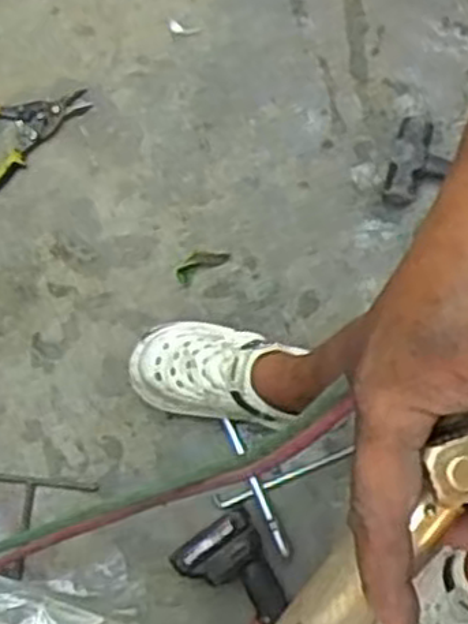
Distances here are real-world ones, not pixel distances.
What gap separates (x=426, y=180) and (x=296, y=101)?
0.767ft

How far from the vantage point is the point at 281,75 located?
1.392 metres

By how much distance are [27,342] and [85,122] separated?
33.8 cm

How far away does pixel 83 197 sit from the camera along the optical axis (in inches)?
52.79

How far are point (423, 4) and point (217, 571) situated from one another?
0.905m

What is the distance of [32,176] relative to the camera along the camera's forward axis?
134.3cm

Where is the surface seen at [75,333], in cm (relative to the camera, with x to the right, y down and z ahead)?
(-22.5, 3.1, 130.6)

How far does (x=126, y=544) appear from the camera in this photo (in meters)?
1.241

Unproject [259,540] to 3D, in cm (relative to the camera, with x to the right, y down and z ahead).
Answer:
(3.4, 29.7, 121.2)

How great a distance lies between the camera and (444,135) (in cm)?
134.3

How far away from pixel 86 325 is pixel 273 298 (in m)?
0.269

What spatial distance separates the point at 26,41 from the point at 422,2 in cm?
61.8

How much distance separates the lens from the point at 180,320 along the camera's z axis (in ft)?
4.263

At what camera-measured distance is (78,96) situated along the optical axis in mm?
1361

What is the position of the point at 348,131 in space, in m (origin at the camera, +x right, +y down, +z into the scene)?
(0.173, -0.272, 1.378)

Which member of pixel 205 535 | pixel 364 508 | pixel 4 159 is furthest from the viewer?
pixel 4 159

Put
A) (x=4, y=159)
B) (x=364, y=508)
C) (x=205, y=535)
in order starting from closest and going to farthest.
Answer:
(x=364, y=508), (x=205, y=535), (x=4, y=159)

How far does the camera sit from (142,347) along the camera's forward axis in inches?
48.69

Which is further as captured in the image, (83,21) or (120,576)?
(83,21)

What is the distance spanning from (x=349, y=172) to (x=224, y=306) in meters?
0.278

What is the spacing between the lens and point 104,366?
129.9 cm

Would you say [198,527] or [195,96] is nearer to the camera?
[198,527]

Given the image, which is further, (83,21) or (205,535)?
(83,21)
